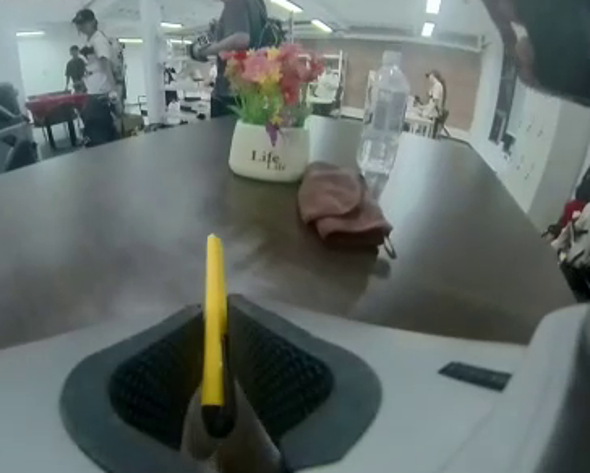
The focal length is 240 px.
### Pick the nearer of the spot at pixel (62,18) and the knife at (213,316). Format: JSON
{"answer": "knife at (213,316)"}

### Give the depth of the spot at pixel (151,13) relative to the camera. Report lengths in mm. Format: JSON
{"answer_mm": 2112}

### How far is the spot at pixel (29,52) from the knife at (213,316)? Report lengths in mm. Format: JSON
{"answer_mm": 5716}

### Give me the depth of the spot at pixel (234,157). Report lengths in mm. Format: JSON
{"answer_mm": 345}

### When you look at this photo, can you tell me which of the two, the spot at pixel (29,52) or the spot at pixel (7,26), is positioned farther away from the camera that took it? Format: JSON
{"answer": "spot at pixel (29,52)"}

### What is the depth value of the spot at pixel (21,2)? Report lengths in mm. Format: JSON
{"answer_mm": 1136}

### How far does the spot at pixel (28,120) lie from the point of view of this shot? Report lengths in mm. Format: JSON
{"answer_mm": 1157}

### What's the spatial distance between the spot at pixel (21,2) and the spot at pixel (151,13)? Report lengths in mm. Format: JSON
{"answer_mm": 2775}

